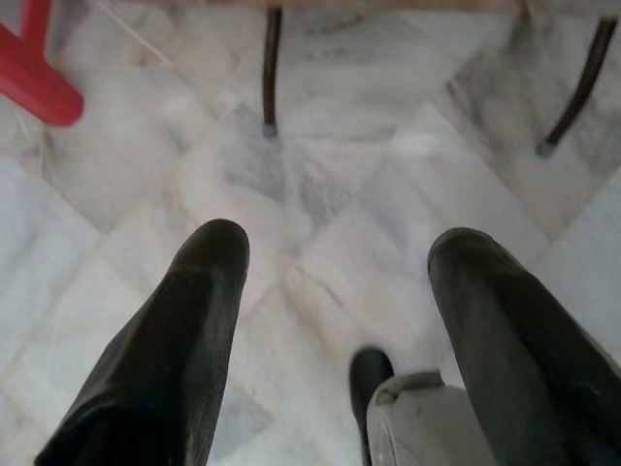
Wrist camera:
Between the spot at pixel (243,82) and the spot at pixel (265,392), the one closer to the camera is the spot at pixel (265,392).
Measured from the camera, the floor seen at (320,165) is 66.3 centimetres away.
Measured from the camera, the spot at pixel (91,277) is 65.9 centimetres away.
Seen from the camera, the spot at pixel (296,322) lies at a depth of 62.3 centimetres.
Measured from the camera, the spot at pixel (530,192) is 64.1 centimetres away.
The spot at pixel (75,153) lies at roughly 69.8 centimetres from the camera.
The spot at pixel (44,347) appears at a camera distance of 64.6 centimetres.
